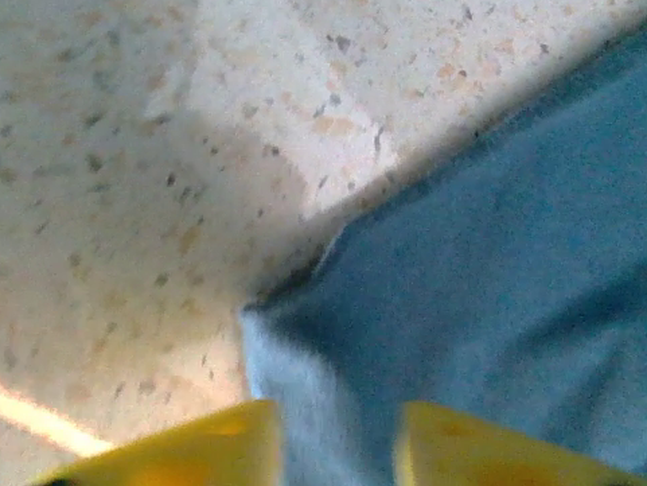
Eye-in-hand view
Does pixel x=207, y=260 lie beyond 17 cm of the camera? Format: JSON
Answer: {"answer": false}
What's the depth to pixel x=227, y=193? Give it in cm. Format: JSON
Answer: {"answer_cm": 9.5}
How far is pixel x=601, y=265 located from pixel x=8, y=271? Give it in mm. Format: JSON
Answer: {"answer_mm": 133}
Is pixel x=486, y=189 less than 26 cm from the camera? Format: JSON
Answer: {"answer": true}
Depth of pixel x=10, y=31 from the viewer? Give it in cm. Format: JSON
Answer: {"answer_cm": 7.4}
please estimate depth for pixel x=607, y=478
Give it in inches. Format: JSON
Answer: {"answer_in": 2.5}
